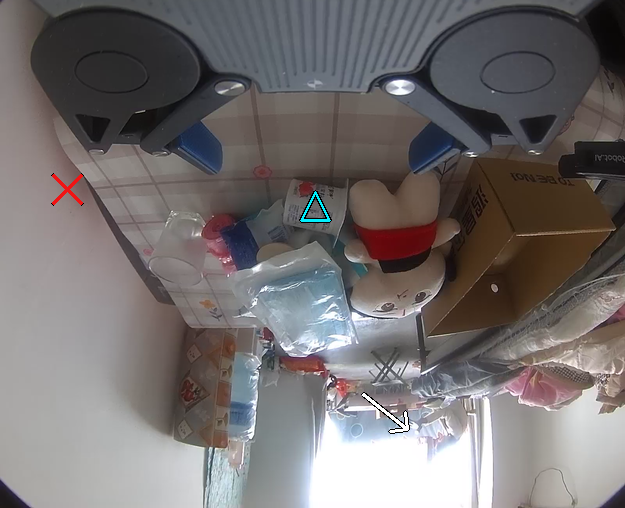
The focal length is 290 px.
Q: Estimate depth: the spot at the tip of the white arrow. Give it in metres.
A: roughly 3.22 meters
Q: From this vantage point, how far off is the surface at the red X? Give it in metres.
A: roughly 0.41 meters
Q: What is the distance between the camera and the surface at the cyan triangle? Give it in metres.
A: roughly 0.29 meters
